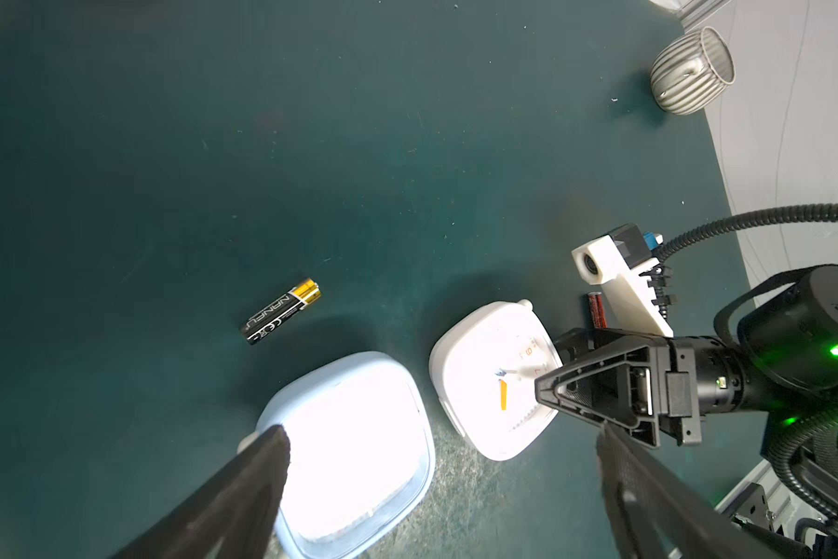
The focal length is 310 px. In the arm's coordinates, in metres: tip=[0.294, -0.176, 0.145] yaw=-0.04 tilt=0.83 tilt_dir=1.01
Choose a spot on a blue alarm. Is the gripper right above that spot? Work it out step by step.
Blue alarm: pixel (348, 450)
Going straight down, the gripper lands at: (364, 402)
Offset right in the picture ≈ -0.008 m
Offset up in the picture ≈ -0.022 m
Picture right, in the arm's axes = (cos(yaw), sin(yaw)) = (cos(-0.04), sin(-0.04)) = (0.999, -0.040)
Picture up, in the arm's axes = (-sin(yaw), cos(yaw)) = (0.040, 0.999)
Move = offset right × picture right + offset up × picture up = -0.008 × (0.999, -0.040) + (-0.022) × (0.040, 0.999) = (-0.009, -0.022) m
Goal = tip + move = (0.294, -0.176) + (-0.009, -0.022) = (0.285, -0.198) m
Length of the move = √((-0.009)² + (-0.022)²) = 0.024 m
Lined up (within 0.02 m)? 0.024 ≥ 0.02, so no
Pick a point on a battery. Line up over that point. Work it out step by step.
Battery: pixel (280, 313)
Going straight down, the gripper lands at: (364, 402)
Offset right in the picture ≈ -0.046 m
Offset up in the picture ≈ 0.047 m
Picture right, in the arm's axes = (cos(yaw), sin(yaw)) = (cos(-0.04), sin(-0.04)) = (0.999, -0.040)
Picture up, in the arm's axes = (-sin(yaw), cos(yaw)) = (0.040, 0.999)
Move = offset right × picture right + offset up × picture up = -0.046 × (0.999, -0.040) + 0.047 × (0.040, 0.999) = (-0.044, 0.049) m
Goal = tip + move = (0.294, -0.176) + (-0.044, 0.049) = (0.250, -0.127) m
Length of the move = √((-0.044)² + 0.049²) = 0.066 m
Lined up before the move (within 0.02 m)? 0.066 ≥ 0.02, so no
